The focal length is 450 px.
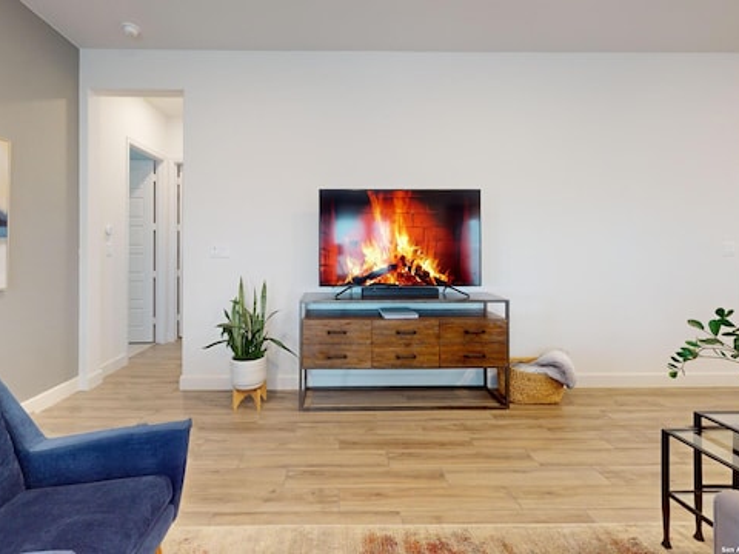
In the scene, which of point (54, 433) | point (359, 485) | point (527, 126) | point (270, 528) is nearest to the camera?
point (270, 528)

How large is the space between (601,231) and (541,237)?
1.60 feet

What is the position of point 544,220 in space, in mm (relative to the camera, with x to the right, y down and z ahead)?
(1399, -454, 3757)

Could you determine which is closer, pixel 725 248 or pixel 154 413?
pixel 154 413

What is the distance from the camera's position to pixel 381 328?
3164 millimetres

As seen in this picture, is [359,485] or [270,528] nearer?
[270,528]

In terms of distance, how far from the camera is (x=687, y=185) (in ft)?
12.6

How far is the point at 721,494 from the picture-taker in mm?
1202

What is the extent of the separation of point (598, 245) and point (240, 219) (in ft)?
9.49

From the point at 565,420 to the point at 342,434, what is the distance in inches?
57.9

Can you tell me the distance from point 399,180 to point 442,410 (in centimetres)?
178

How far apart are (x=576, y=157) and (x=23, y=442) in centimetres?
394

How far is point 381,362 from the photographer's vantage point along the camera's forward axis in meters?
3.16

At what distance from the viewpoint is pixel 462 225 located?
11.3 feet

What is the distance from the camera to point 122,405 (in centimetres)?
315

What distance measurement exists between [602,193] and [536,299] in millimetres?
1008

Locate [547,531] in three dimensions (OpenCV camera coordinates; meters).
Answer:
(0.69, 0.99, 1.81)

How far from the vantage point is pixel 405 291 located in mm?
3477

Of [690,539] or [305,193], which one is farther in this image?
[305,193]

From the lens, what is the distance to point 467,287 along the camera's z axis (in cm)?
361

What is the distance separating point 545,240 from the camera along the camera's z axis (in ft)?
12.3

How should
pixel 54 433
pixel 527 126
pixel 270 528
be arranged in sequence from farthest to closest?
1. pixel 527 126
2. pixel 54 433
3. pixel 270 528

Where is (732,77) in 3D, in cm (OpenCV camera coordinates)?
(290, -160, 384)
